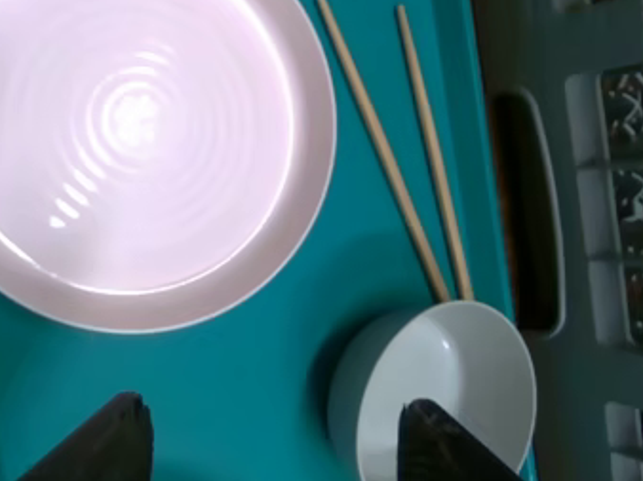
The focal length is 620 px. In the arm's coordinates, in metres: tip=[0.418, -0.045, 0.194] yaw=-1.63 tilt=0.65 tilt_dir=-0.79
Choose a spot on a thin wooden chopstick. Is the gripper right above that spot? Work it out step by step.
Thin wooden chopstick: pixel (324, 6)
Where the gripper would land: (76, 285)
Gap right in the picture ≈ 0.126 m
Gap up in the picture ≈ 0.142 m
Picture right, in the arm's axes = (cos(yaw), sin(yaw)) = (cos(-1.63), sin(-1.63)) = (-0.059, -0.998)
Picture up, in the arm's axes = (-sin(yaw), cos(yaw)) = (0.998, -0.059)
Move = gap right × picture right + gap up × picture up = 0.126 × (-0.059, -0.998) + 0.142 × (0.998, -0.059) = (0.134, -0.134) m
New position = tip + move = (0.418, -0.045) + (0.134, -0.134) = (0.552, -0.179) m
Length of the move = √(0.134² + (-0.134)²) = 0.190 m
Lined up (within 0.02 m)? 0.190 ≥ 0.02, so no
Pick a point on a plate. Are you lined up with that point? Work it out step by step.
Plate: pixel (116, 96)
Where the gripper would land: (76, 285)
Gap right in the picture ≈ 0.017 m
Gap up in the picture ≈ 0.084 m
Picture right, in the arm's axes = (cos(yaw), sin(yaw)) = (cos(-1.63), sin(-1.63)) = (-0.059, -0.998)
Picture up, in the arm's axes = (-sin(yaw), cos(yaw)) = (0.998, -0.059)
Move = gap right × picture right + gap up × picture up = 0.017 × (-0.059, -0.998) + 0.084 × (0.998, -0.059) = (0.083, -0.022) m
New position = tip + move = (0.418, -0.045) + (0.083, -0.022) = (0.501, -0.067) m
Length of the move = √(0.083² + (-0.022)²) = 0.086 m
Lined up (within 0.02 m)? 0.086 ≥ 0.02, so no
